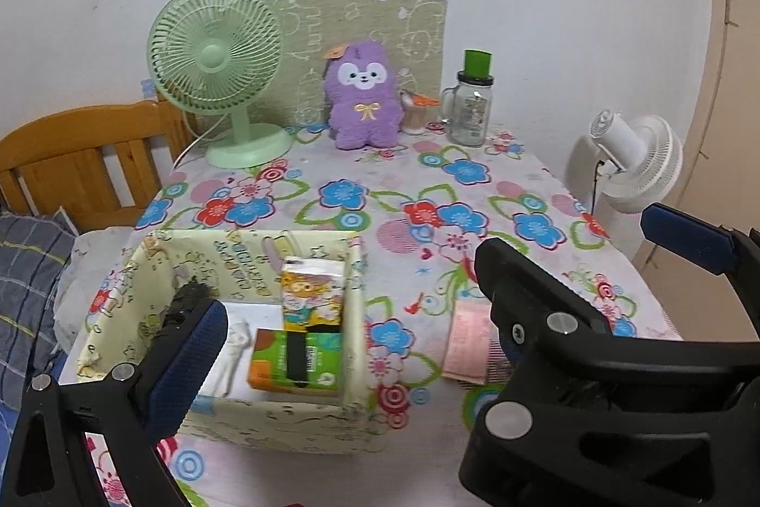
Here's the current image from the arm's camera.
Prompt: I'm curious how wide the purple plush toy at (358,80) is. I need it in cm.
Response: 12.6 centimetres, roughly.

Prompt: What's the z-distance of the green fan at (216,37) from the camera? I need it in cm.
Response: I'd estimate 40.2 centimetres.

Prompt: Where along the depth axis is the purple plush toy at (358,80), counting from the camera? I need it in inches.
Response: 23.3 inches, roughly.

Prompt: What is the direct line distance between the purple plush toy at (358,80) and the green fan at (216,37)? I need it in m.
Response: Straight line: 0.276 metres.

